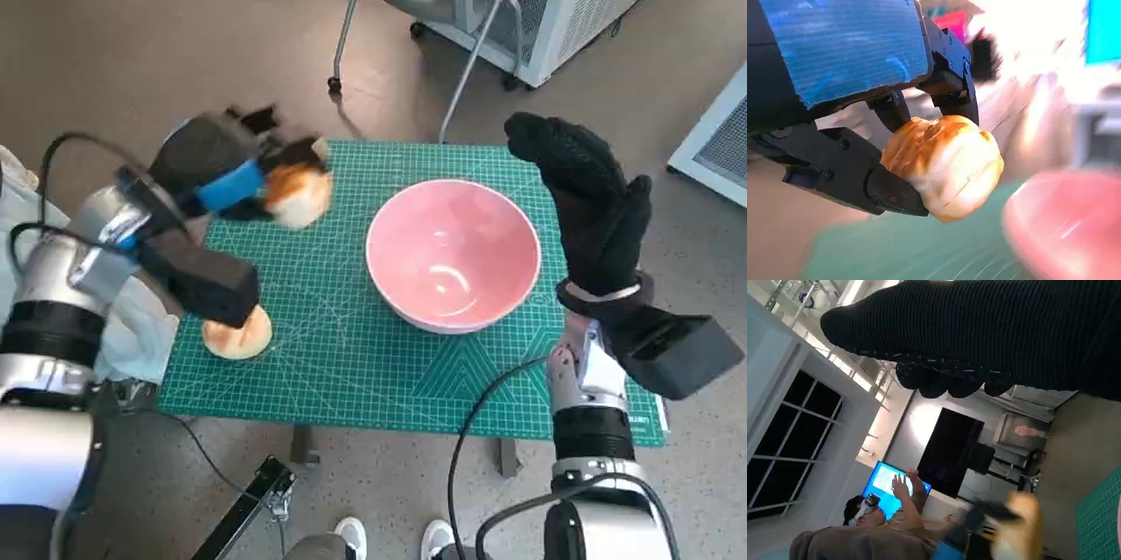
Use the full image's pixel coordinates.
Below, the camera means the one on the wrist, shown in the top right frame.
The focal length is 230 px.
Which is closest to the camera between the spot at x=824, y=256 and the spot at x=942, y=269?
the spot at x=942, y=269
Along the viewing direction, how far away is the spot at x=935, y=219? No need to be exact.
about 39 cm
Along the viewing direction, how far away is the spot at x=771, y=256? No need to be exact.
about 34 cm
